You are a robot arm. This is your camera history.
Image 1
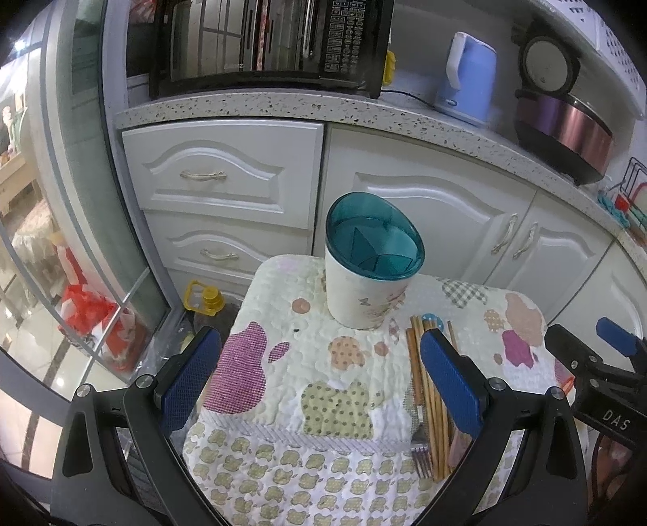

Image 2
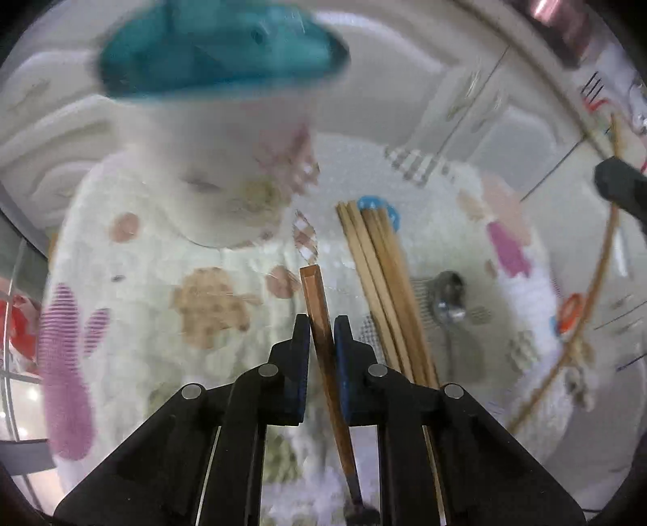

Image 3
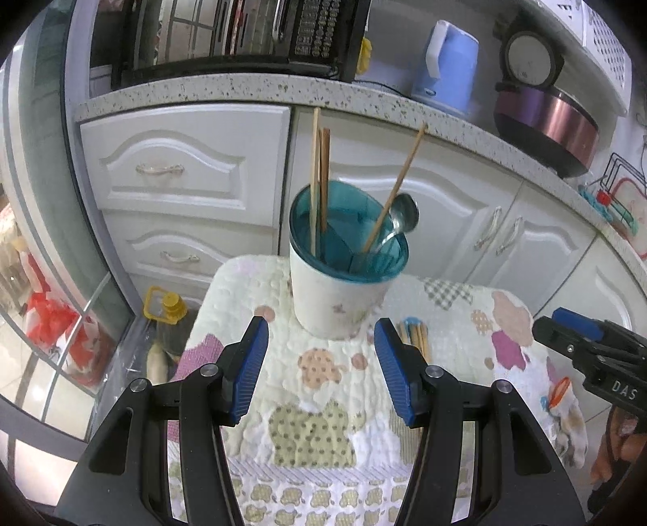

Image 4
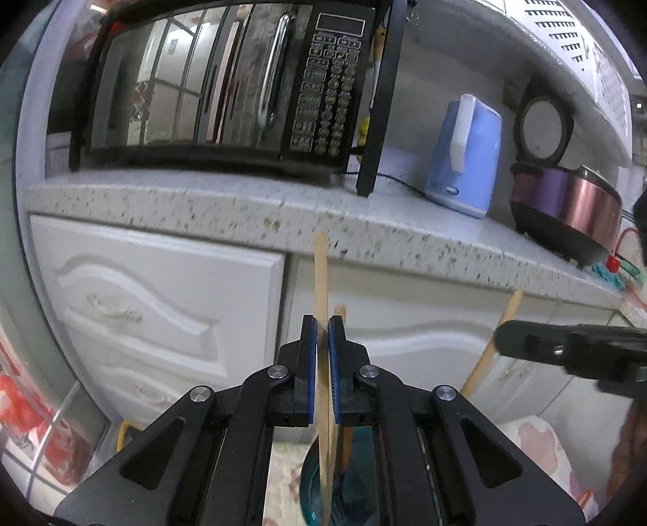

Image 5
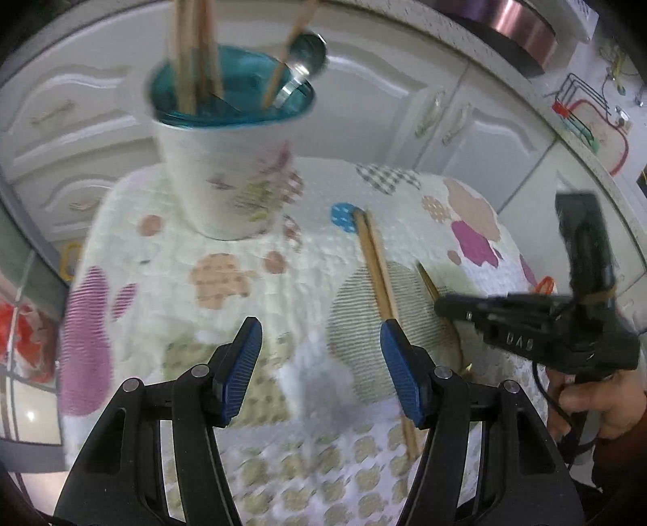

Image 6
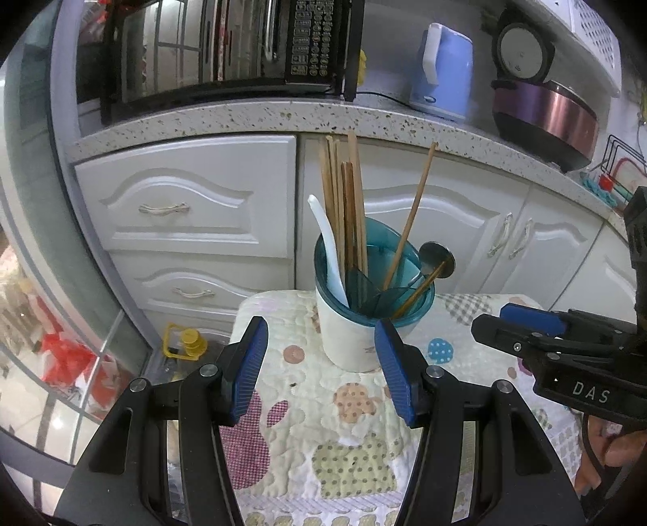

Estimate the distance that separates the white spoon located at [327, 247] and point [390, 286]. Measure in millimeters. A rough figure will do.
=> 92
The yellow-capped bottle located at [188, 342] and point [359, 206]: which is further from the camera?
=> yellow-capped bottle located at [188, 342]
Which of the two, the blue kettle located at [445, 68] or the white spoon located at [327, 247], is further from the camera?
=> blue kettle
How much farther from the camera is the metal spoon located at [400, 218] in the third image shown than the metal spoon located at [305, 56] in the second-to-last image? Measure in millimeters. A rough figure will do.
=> 108
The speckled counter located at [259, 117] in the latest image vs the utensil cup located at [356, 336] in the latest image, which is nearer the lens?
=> utensil cup
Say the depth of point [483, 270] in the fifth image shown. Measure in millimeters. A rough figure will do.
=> 264
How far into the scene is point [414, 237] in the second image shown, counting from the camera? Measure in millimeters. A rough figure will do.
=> 197
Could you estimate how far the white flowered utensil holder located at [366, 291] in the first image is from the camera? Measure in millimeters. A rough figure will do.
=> 262
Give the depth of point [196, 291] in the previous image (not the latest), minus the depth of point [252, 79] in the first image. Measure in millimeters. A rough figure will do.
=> -214
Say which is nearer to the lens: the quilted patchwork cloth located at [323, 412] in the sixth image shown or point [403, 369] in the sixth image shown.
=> point [403, 369] in the sixth image shown
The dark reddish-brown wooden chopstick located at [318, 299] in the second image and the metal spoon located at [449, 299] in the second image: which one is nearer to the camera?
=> dark reddish-brown wooden chopstick
